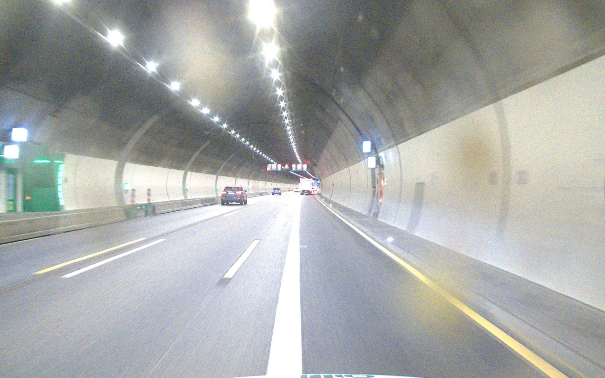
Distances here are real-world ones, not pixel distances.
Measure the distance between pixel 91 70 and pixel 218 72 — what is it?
29.9ft

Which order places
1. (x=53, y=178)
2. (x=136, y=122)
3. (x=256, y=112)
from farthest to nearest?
(x=256, y=112)
(x=136, y=122)
(x=53, y=178)

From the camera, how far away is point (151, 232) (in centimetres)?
1532

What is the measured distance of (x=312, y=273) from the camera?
8996 mm

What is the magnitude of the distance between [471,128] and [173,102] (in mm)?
27936

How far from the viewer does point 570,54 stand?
6.99 m

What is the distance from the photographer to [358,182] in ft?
114

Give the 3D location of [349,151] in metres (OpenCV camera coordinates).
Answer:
(2.90, -2.27, 35.29)

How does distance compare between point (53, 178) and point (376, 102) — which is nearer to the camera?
point (376, 102)

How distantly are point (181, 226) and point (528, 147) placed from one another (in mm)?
12172

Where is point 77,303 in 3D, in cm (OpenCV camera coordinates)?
(-275, 134, 608)

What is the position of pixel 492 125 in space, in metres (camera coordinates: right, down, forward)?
(3.72, -1.15, 10.23)

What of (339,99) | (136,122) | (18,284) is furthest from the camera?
(136,122)

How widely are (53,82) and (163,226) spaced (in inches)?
384

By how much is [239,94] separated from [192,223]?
68.5 ft

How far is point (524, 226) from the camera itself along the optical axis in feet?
28.5

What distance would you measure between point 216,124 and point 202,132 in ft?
5.08

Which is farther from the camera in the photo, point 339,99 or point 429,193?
point 339,99

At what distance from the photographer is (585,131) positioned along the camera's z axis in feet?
23.1

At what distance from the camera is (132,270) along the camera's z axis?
340 inches

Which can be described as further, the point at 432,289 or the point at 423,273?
the point at 423,273

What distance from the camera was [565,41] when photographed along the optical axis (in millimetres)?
7010

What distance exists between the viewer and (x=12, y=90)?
2033 centimetres
